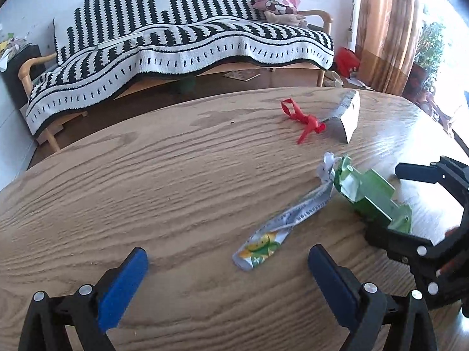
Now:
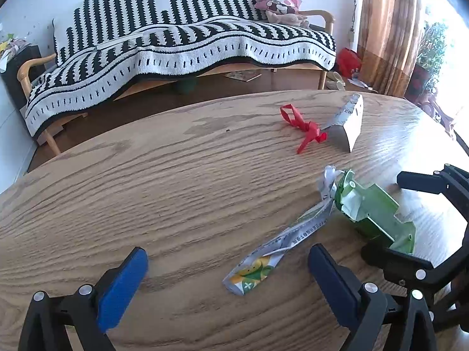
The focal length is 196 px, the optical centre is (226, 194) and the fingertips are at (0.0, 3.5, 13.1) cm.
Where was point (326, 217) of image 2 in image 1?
[327, 199]
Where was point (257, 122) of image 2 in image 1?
[259, 115]
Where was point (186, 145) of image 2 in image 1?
[193, 135]
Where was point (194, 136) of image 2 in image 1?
[200, 127]
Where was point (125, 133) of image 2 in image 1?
[132, 125]
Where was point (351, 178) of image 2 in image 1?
[349, 163]
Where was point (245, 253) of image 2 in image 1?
[252, 231]
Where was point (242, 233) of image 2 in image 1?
[249, 214]
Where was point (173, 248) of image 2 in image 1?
[183, 228]
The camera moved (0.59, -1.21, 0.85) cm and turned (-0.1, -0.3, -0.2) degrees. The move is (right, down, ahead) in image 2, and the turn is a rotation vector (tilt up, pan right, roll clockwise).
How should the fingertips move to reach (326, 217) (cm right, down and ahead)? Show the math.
Match in image 1: (327, 199)
Lens distortion: too large to triangulate
Depth by eye: about 11.8 cm
Right of the camera: about 6.8 cm
Down from the camera: about 1.6 cm
Offset = (right, down, depth) - fingertips = (6.8, 1.6, 11.8) - (0.0, 3.5, 13.1) = (6.8, -1.9, -1.3) cm
Would the fingertips close on that exact spot? no
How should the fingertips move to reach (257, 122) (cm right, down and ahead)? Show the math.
Match in image 1: (259, 115)
Lens distortion: small
Without the rotation = (259, 115) rotated by (0.1, 0.3, 0.2) degrees = (260, 115)
Parallax in y = 115 - 122 = -7 px, too small to triangulate
Depth by eye: about 19.7 cm
Right of the camera: about 3.4 cm
Down from the camera: about -7.7 cm
Offset = (right, down, depth) - fingertips = (3.4, -7.7, 19.7) - (0.0, 3.5, 13.1) = (3.4, -11.2, 6.6) cm
Would the fingertips close on that exact spot? no
